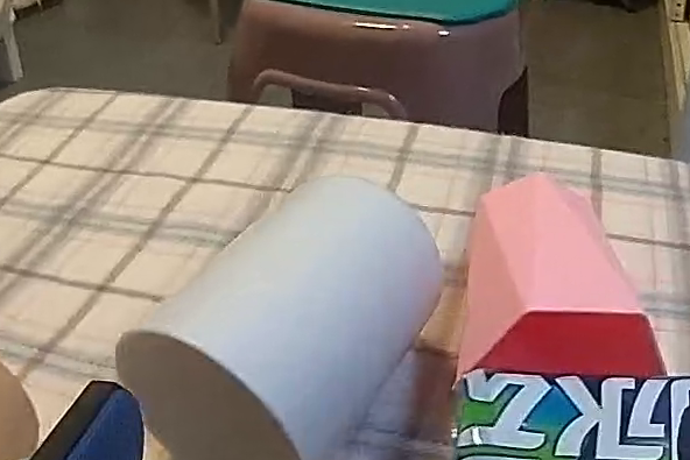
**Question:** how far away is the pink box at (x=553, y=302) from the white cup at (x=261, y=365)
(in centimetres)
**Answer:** 8.5

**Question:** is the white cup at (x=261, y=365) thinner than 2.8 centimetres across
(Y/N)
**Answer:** N

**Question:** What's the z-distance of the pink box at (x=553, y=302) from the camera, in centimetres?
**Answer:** 20.6

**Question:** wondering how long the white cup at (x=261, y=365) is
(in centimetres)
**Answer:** 11.4

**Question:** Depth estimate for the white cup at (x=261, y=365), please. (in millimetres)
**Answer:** 180

